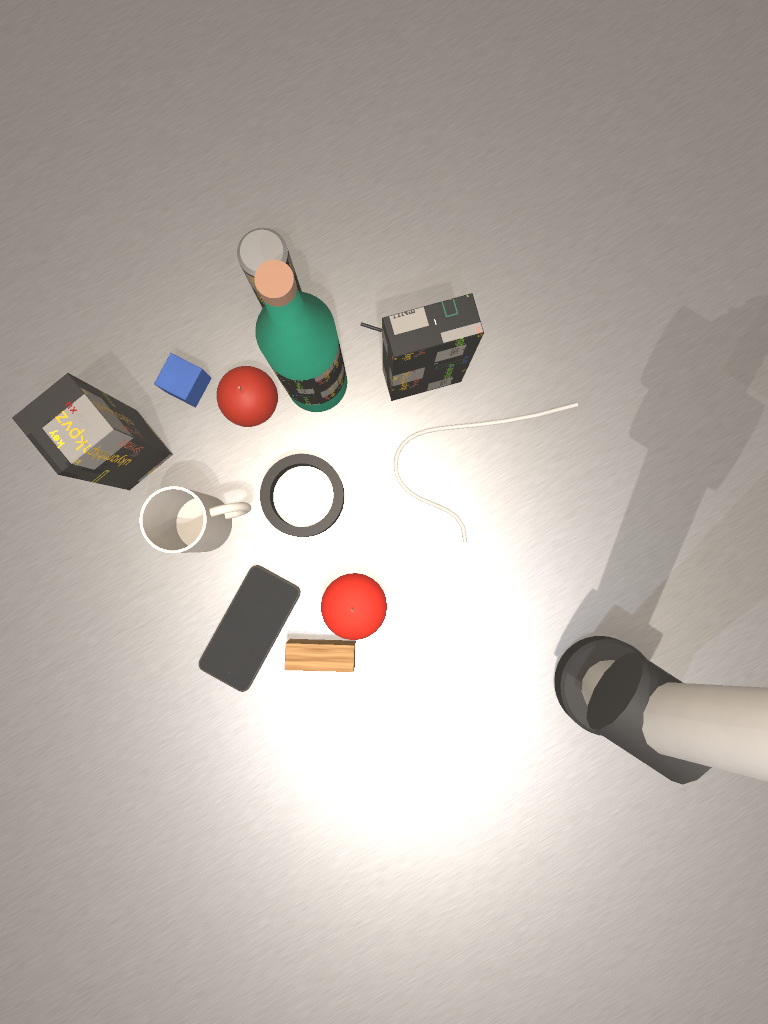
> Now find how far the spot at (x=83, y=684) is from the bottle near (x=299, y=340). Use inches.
19.9 in
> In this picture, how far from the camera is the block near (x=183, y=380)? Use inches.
The depth is 29.0 in.
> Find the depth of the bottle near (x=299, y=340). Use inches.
21.9 in.
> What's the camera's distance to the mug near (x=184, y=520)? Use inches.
I'd estimate 30.1 in.
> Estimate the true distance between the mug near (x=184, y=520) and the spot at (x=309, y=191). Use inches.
That's roughly 17.4 in.
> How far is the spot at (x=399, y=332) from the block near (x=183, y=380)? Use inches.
Roughly 11.3 in.
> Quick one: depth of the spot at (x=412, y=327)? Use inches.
23.5 in, roughly.
